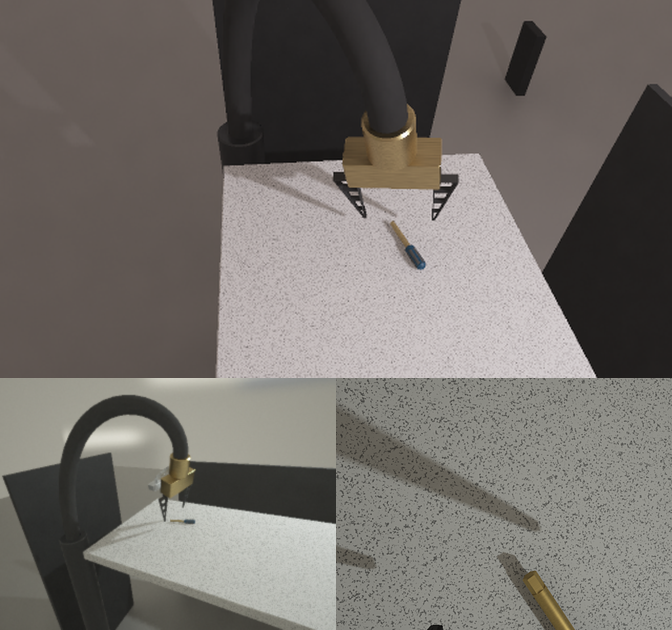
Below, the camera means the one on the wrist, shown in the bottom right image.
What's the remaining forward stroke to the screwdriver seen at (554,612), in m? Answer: About 0.023m.
